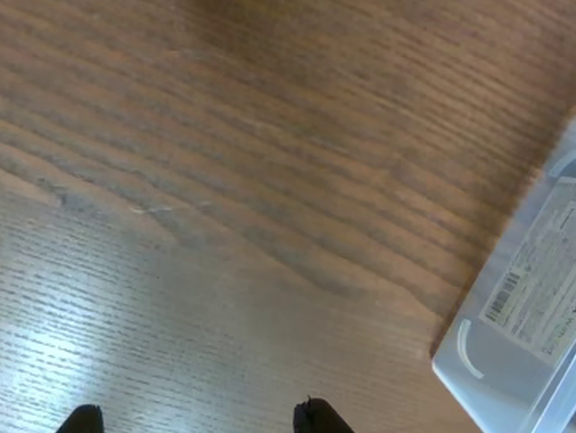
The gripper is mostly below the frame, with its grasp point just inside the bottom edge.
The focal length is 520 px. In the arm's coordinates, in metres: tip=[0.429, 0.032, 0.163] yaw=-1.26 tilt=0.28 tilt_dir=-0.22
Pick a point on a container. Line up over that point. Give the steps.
Container: at (538, 390)
Where the gripper would land: (175, 236)
Offset right in the image ≈ 0.142 m
Offset up in the image ≈ -0.048 m
Image right, in the arm's axes = (cos(yaw), sin(yaw)) = (cos(-1.26), sin(-1.26)) = (0.306, -0.952)
Image up, in the arm's axes = (-sin(yaw), cos(yaw)) = (0.952, 0.306)
Move = offset right * image right + offset up * image up = 0.142 * (0.306, -0.952) + (-0.048) * (0.952, 0.306) = (-0.002, -0.150) m
Goal = tip + move = (0.429, 0.032) + (-0.002, -0.150) = (0.427, -0.118) m
Distance to move = sqrt((-0.002)^2 + (-0.150)^2) = 0.150 m
Lined up already (within 0.02 m)? 0.150 >= 0.02, so no
